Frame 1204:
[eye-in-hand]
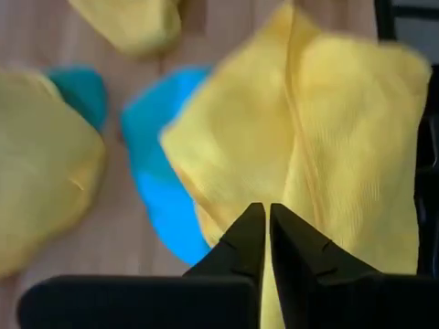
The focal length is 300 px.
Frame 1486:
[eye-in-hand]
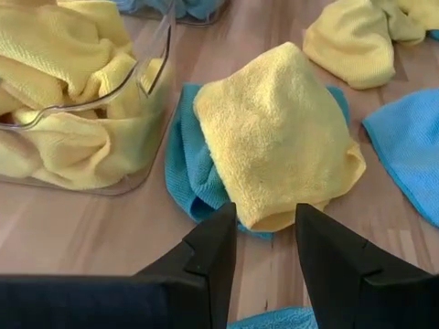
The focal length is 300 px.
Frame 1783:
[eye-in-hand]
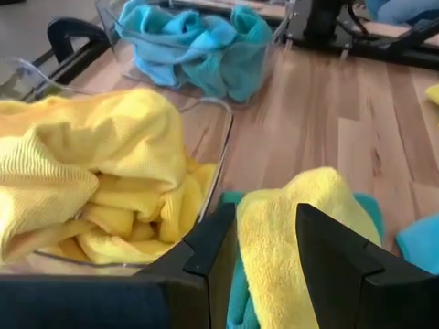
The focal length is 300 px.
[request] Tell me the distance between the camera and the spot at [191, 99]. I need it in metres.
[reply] Its depth is about 0.452 metres.
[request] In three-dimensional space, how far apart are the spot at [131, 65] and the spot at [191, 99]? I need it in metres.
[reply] The distance is about 0.113 metres.
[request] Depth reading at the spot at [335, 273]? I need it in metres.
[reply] The depth is 0.070 metres.
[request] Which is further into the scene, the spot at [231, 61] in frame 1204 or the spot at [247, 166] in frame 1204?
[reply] I think the spot at [231, 61] in frame 1204.
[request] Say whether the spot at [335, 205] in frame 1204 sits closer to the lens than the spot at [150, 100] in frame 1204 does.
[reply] yes
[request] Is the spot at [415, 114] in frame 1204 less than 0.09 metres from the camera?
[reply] no
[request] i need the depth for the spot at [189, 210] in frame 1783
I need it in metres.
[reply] It's 0.247 metres away.
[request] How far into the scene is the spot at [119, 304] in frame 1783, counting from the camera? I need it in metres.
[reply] It's about 0.035 metres away.
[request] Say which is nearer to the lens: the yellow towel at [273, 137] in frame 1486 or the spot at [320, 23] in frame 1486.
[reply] The yellow towel at [273, 137] in frame 1486.
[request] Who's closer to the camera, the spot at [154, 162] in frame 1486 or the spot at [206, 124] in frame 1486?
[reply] I'd say the spot at [206, 124] in frame 1486.
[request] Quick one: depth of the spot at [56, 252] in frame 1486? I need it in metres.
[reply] Roughly 0.224 metres.
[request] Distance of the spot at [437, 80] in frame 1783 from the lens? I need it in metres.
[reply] About 0.506 metres from the camera.
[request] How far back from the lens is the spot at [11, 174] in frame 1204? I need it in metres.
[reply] 0.220 metres, roughly.
